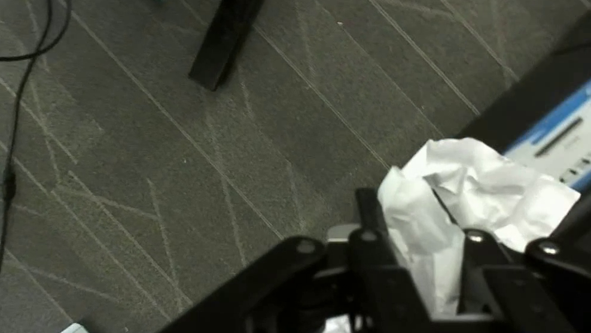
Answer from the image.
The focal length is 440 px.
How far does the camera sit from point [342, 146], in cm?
102.0
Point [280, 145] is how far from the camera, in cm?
105.1
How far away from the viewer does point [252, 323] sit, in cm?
9.5
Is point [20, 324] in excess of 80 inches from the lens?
Nope
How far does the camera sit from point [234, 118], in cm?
106.6
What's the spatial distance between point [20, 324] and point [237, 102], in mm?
904
